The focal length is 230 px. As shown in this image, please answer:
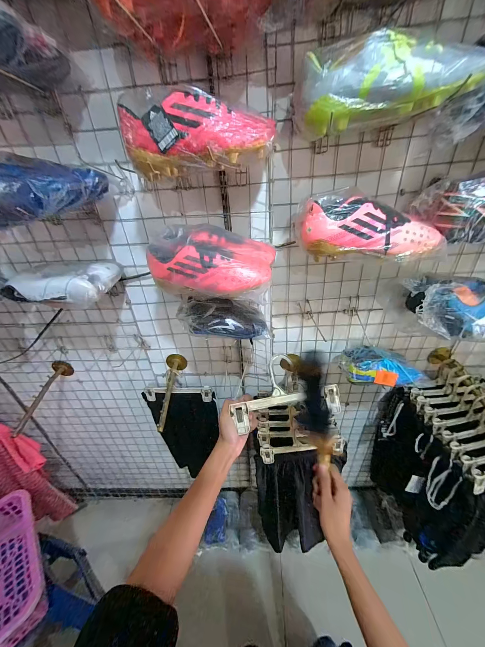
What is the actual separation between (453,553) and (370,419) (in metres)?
0.411

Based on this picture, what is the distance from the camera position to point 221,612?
3.182 ft

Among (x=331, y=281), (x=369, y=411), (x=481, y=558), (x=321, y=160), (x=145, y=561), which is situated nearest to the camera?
(x=145, y=561)

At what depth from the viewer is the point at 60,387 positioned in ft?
2.908

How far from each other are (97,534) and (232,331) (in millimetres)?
1420

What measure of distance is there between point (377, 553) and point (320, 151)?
61.96 inches

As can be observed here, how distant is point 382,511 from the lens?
109.7cm

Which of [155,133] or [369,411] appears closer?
[155,133]

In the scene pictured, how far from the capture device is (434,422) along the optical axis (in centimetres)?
67.7

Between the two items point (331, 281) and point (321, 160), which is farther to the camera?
point (331, 281)

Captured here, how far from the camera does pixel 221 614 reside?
38.00 inches

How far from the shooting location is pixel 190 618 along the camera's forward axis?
96.5cm

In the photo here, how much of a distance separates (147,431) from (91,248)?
0.822 m

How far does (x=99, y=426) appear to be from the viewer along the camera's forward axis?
103.2cm

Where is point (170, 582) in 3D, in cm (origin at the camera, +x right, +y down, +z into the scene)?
(-10.3, 36.7, 31.9)

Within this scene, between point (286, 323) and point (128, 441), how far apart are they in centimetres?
95.9

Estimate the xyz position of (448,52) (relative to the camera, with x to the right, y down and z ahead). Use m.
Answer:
(0.269, -0.354, 0.294)

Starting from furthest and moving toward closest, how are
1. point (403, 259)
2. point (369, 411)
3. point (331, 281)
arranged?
point (369, 411)
point (331, 281)
point (403, 259)

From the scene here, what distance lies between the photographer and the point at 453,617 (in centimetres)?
120.5

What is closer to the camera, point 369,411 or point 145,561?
point 145,561

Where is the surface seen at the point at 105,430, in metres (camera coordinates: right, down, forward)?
(-0.637, 0.499, 1.048)

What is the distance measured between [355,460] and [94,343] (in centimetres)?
126.1

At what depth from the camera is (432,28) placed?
398mm
